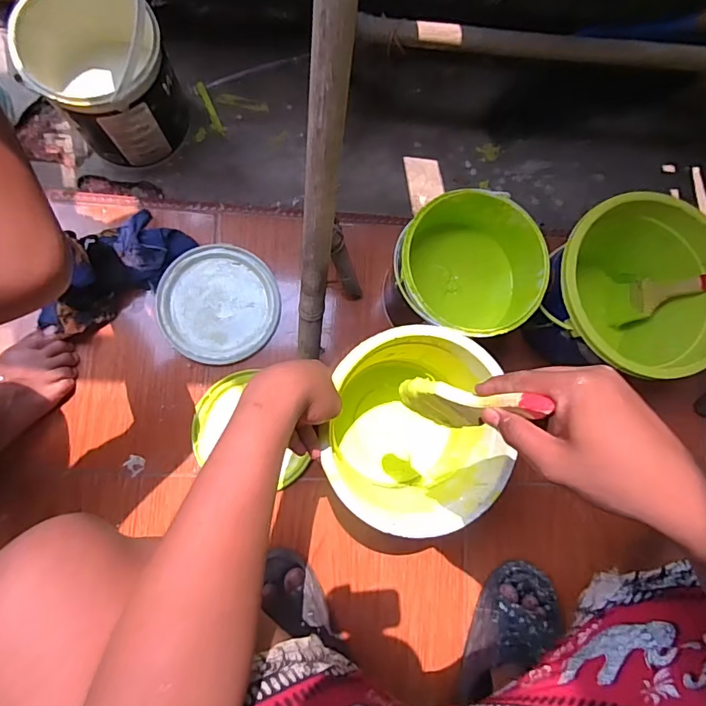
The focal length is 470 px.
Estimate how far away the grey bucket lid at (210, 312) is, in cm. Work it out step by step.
Opposite edges: (155, 304), (281, 304)
Actual size ≈ 19.0 cm
Apparent size = 281 − 155 = 126 px
Depth = focal length × actual size ÷ apparent size = 470 × 19.0 ÷ 126 = 70.9 cm
